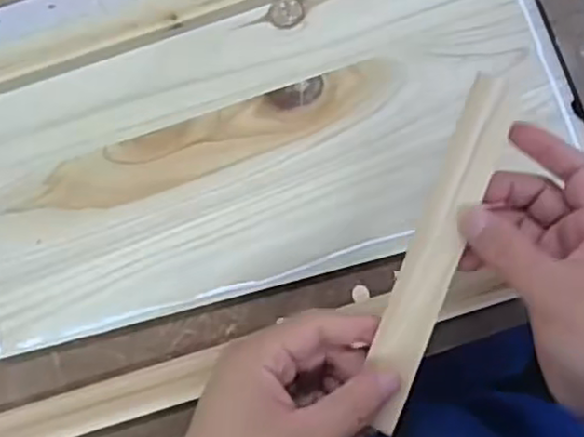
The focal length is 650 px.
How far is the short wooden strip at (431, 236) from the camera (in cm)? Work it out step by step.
Edge pixels: (506, 80), (372, 426)
Actual size: about 20.5 cm
Size in the image = sqrt((506 - 372)^2 + (426 - 80)^2) = 371 px
Depth = focal length * actual size / size in the image = 650 * 20.5 / 371 = 35.9 cm
